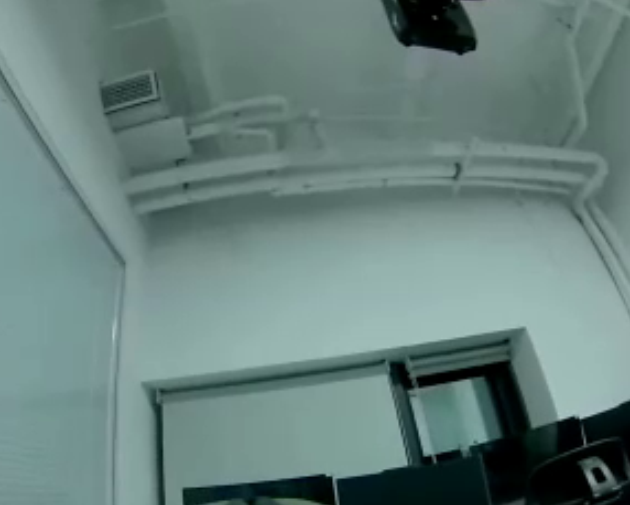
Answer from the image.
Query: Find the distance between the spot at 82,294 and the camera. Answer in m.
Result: 1.11 m.
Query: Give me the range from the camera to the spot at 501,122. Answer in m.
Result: 2.69 m.
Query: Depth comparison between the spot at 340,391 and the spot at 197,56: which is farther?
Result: The spot at 197,56.
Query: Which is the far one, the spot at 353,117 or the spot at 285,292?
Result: The spot at 353,117.
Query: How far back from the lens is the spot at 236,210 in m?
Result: 2.21 m.
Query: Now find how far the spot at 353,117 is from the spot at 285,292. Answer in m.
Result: 1.41 m.
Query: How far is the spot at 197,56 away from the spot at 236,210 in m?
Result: 1.04 m.
